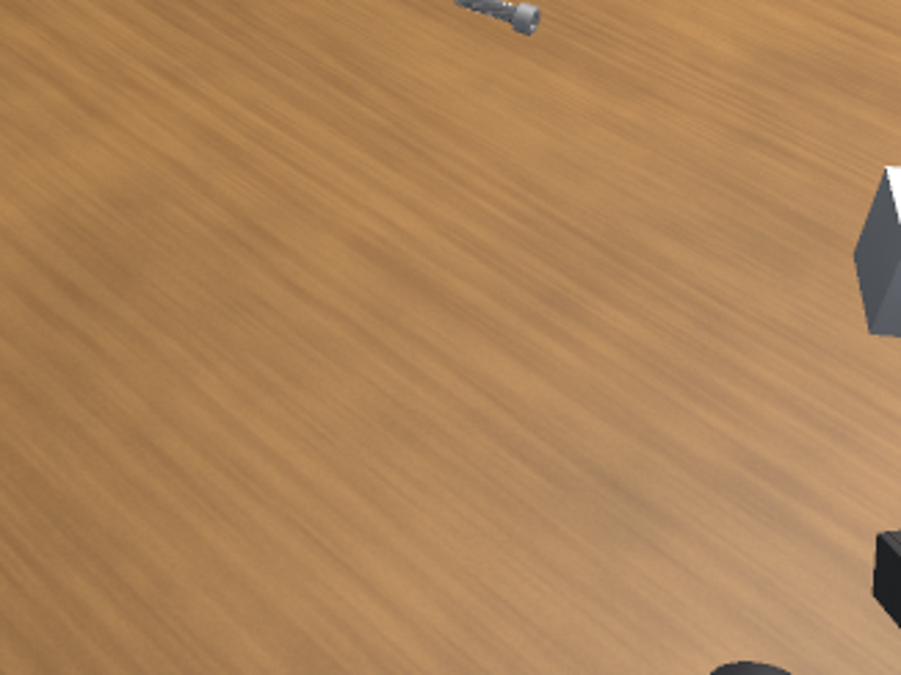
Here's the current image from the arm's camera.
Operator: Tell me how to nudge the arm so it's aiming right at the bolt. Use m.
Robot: 0.029 right, 0.059 up
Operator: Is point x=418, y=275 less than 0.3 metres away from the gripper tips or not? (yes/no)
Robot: yes
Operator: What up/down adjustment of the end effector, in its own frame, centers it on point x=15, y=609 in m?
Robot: 0.037 down
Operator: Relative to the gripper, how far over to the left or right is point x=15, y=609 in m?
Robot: 0.063 left
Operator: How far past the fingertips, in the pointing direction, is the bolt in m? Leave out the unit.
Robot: 0.212
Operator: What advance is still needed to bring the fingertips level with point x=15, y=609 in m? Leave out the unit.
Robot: 0.063
